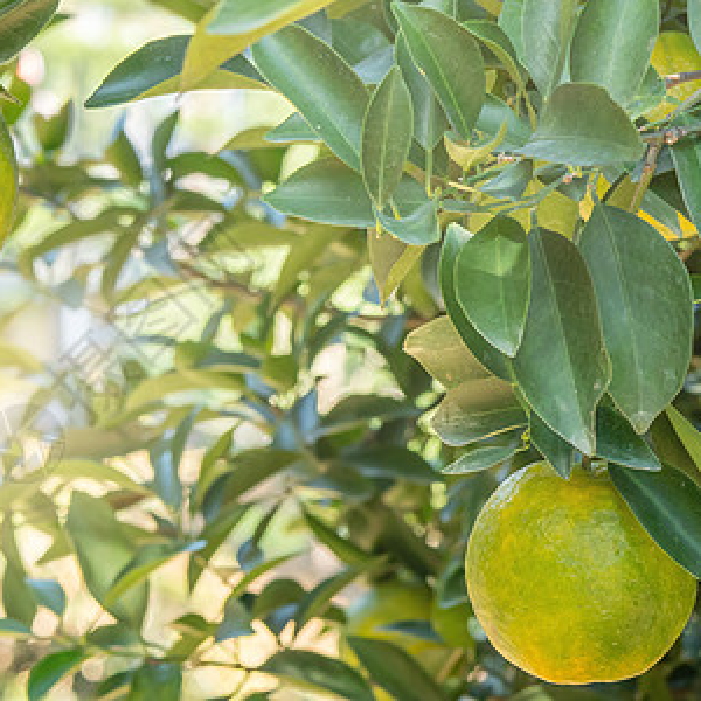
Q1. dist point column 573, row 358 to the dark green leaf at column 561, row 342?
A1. 6 millimetres.

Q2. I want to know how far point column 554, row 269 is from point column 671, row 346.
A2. 38 millimetres.

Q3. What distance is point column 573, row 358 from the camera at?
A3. 500 millimetres.

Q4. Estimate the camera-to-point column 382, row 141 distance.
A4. 481 millimetres.

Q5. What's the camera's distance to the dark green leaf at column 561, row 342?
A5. 503 millimetres.

